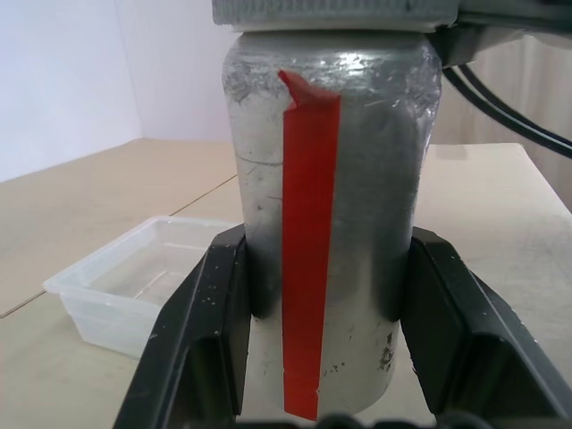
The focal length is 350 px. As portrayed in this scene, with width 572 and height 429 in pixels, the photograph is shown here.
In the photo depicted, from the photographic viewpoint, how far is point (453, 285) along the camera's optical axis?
6.7cm

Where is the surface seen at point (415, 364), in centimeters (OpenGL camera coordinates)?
(2.8, -3.4, -7.9)

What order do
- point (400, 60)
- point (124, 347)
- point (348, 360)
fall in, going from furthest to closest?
point (124, 347)
point (348, 360)
point (400, 60)

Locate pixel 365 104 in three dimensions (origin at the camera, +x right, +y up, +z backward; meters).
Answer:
(0.013, 0.019, -0.060)

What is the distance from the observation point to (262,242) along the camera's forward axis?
0.077 metres

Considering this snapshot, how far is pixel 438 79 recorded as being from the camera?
6.6 cm

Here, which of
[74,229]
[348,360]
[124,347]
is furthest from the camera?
[74,229]

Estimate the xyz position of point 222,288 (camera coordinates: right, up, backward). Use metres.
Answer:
(-0.013, -0.014, -0.067)

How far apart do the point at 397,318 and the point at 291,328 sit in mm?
28

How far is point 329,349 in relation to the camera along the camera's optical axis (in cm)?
8.2

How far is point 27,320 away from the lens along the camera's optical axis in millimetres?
249

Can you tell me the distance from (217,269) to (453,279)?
4.7 cm

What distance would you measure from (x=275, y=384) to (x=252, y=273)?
3.2 centimetres

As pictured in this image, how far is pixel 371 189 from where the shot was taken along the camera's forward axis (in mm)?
66

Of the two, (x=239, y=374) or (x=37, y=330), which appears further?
(x=37, y=330)

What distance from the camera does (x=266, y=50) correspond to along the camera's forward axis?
0.208 ft

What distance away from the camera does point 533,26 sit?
6.3 cm

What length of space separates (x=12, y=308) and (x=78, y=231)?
13.8 centimetres

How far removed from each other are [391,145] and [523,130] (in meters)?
0.172

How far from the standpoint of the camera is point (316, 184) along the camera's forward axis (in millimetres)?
65

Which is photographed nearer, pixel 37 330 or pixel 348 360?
pixel 348 360
